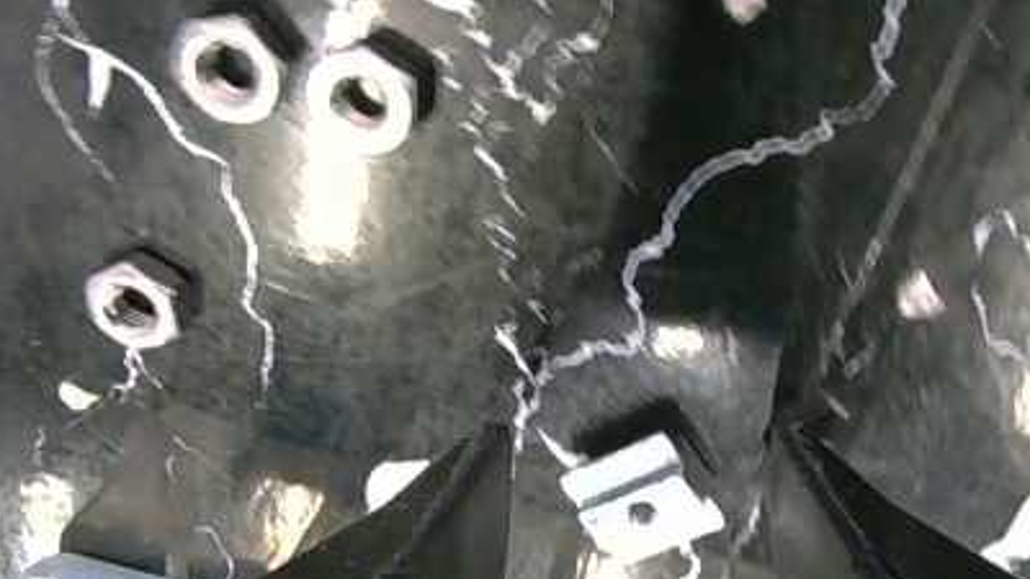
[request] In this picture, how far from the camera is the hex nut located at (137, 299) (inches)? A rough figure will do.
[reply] 6 inches.
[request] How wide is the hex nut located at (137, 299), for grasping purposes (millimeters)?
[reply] My estimate is 16 millimeters.
